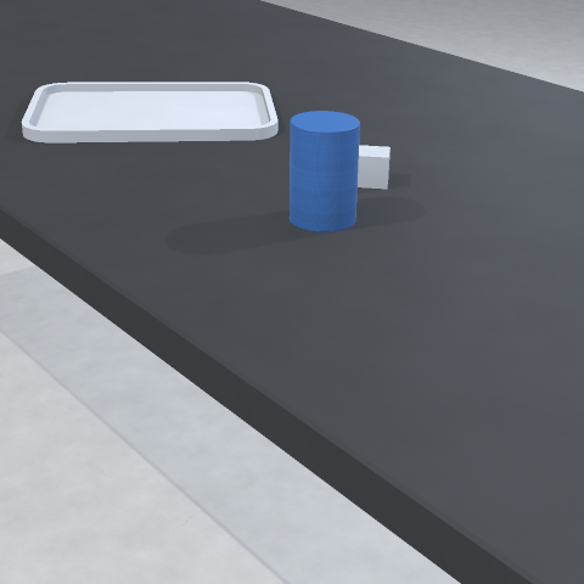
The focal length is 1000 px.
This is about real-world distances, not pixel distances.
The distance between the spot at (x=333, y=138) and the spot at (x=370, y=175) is 109 millimetres.
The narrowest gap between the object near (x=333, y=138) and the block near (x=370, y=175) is 46 millimetres.
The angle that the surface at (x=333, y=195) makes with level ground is 90°.
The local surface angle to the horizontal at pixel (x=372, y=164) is 90°.
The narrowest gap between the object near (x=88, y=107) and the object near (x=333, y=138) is 158 millimetres.
